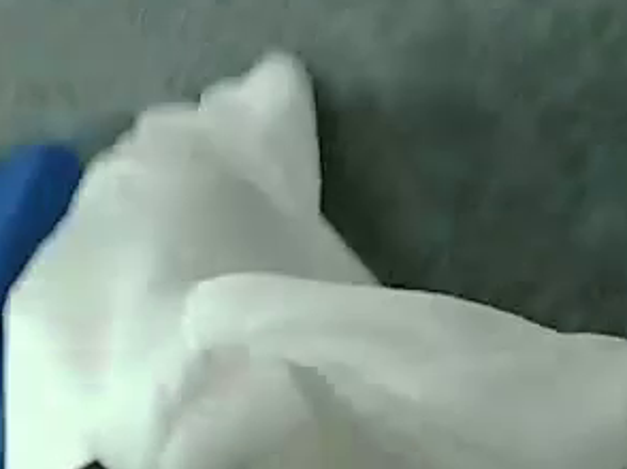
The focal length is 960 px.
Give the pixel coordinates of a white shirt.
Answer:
(387,403)

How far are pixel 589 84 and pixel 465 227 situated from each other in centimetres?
5.2

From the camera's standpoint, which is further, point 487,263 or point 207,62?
point 207,62

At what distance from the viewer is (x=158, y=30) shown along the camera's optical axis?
0.34 m

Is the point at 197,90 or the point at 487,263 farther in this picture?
the point at 197,90

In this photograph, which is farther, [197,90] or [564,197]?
[197,90]

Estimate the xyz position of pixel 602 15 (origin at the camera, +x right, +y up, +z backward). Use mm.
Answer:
(81, 61, -290)

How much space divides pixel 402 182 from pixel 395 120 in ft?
0.07

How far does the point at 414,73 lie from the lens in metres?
0.31

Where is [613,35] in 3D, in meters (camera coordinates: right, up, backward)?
(0.083, 0.055, -0.288)

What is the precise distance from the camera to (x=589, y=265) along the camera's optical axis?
0.911 feet

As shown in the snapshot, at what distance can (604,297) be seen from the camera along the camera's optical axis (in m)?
0.27

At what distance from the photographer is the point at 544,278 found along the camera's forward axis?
28.1 cm

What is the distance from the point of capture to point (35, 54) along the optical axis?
1.181 feet

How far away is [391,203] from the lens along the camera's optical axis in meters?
0.30

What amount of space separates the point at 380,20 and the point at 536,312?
0.341 feet

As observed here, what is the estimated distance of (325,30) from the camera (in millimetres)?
319

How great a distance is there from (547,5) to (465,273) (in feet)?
0.27
